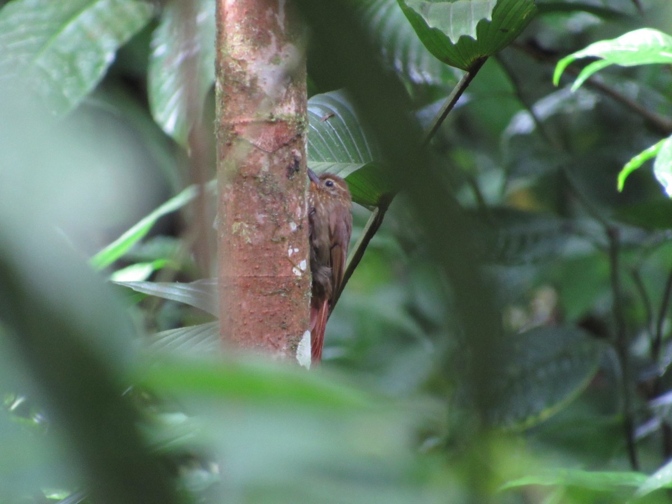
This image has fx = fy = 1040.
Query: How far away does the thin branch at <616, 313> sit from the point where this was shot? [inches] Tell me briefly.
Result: The camera sees the thin branch at <616, 313> at a depth of 43.3 in.
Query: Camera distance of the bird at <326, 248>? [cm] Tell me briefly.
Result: Seen from the camera, the bird at <326, 248> lies at a depth of 93.2 cm.
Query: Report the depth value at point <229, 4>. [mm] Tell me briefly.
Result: Relative to the camera, point <229, 4> sits at a depth of 651 mm.
